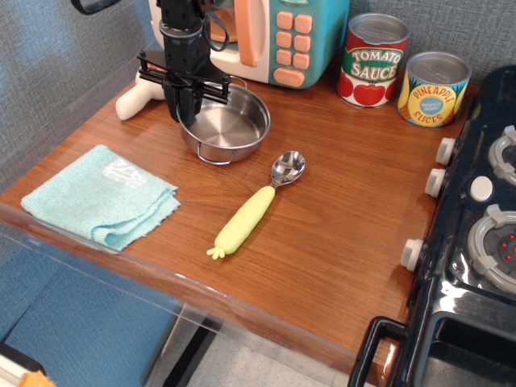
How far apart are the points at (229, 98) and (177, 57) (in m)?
0.065
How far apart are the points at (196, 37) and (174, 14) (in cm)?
3.3
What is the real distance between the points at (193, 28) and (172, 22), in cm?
2.0
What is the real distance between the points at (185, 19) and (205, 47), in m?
0.053
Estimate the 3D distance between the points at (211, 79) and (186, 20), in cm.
6.2
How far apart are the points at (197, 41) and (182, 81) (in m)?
0.049
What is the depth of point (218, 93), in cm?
49.2
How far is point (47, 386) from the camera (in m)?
0.252
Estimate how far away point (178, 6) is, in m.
0.431
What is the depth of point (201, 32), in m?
0.470
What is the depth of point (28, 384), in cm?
25.3
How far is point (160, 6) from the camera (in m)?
0.448
